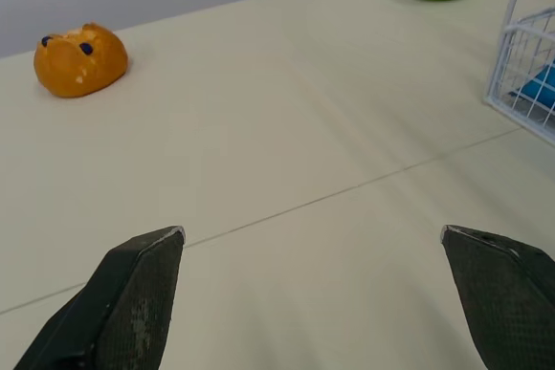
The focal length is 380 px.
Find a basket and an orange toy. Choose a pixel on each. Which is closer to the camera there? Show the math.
Basket: pixel (537, 86), depth ≈ 26.5 cm
Orange toy: pixel (77, 62), depth ≈ 34.6 cm
Depths: 26.5 < 34.6
Answer: basket
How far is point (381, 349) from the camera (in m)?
0.165
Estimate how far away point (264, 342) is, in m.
0.175
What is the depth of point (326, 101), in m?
0.311
